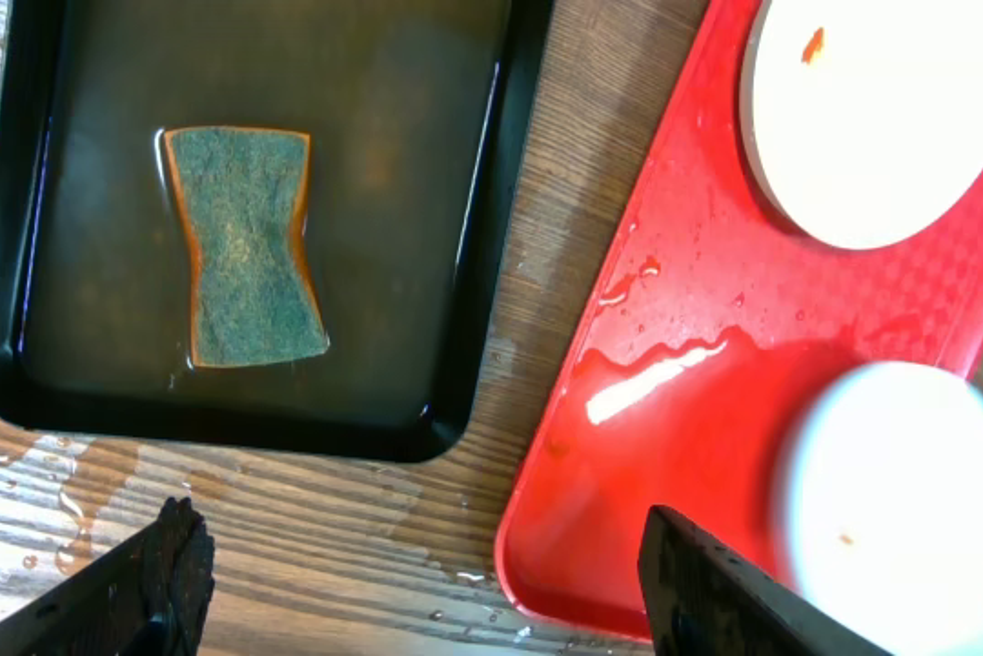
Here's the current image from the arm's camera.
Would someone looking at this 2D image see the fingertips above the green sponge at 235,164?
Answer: no
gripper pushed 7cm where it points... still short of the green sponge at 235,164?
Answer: yes
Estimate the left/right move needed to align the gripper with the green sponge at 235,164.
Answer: left: 7.1cm
